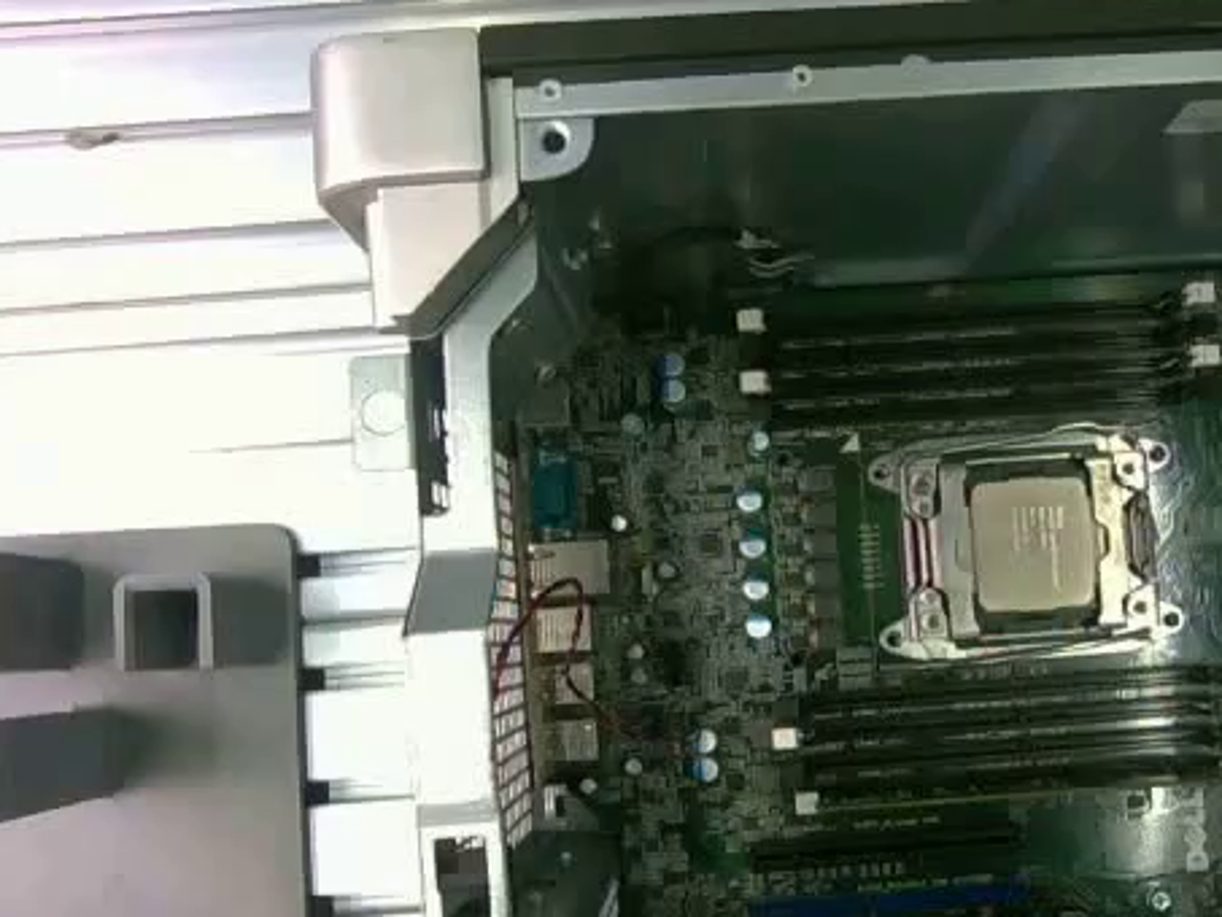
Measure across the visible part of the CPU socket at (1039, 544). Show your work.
Physical span ≈ 8.5 cm
Opposite edges: (901, 553), (1155, 537)
Span in pixels = √((1155 − 901)² + (553 − 537)²) = 255 px
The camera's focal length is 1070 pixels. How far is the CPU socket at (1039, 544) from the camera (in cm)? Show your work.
Depth = focal length × physical span ÷ span in pixels = 1070 × 8.5 ÷ 255 = 35.7 cm
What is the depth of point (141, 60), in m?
0.379
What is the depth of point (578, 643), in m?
0.329
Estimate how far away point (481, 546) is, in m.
0.220
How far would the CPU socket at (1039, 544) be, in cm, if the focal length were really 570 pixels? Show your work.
Depth = focal length × physical span ÷ span in pixels = 570 × 8.5 ÷ 255 = 19.0 cm
